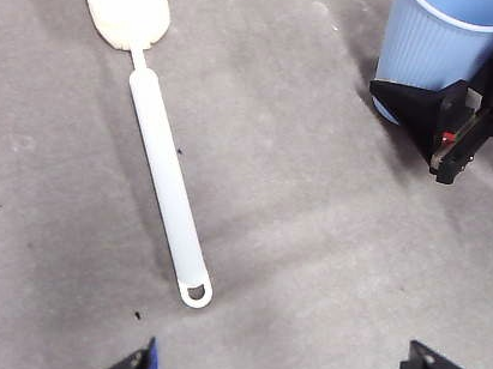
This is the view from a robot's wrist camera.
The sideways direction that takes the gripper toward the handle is left.
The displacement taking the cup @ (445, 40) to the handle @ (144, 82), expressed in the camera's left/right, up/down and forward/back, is 194 mm left, 15 mm down and 34 mm forward.
